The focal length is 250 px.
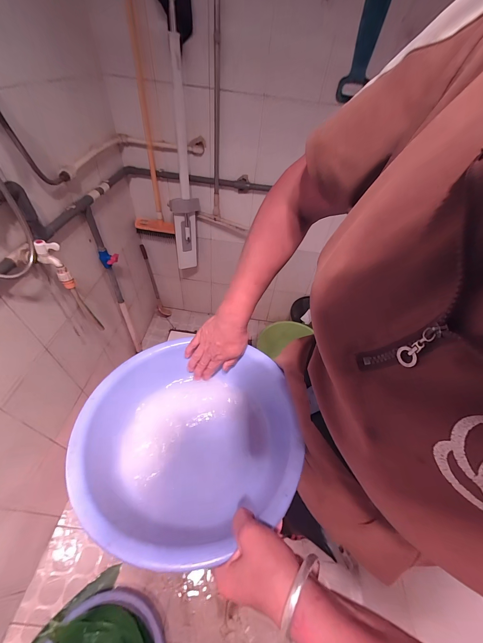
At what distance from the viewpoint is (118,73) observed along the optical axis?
868 millimetres

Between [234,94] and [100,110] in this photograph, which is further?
[100,110]

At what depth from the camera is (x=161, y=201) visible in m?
1.130

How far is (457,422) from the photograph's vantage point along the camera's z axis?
5.42 inches

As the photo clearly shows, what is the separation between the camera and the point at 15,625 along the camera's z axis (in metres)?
0.784

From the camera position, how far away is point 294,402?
0.354m

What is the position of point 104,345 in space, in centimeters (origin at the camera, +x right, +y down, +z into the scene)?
(-62.4, 10.8, 111.7)

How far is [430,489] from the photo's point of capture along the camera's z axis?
14.6 cm

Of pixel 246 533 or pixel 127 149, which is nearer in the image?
pixel 246 533

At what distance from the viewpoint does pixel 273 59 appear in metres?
0.793

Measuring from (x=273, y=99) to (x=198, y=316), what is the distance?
3.875 feet

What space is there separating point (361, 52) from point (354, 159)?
944mm

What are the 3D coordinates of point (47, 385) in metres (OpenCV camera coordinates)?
(-0.655, 0.217, 0.830)

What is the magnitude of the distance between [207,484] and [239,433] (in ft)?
0.320

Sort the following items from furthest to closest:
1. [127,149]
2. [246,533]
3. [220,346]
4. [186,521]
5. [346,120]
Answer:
[127,149], [220,346], [186,521], [246,533], [346,120]

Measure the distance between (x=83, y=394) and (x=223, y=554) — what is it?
3.189 ft

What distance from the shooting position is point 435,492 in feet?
0.473

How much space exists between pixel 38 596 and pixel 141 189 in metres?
1.561

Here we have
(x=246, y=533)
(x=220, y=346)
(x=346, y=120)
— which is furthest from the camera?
(x=220, y=346)

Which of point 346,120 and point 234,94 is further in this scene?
point 234,94

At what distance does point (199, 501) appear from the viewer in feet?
1.224

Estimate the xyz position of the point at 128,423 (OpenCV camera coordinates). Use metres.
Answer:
(-0.202, 0.183, 0.439)

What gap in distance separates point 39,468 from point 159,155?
1235mm
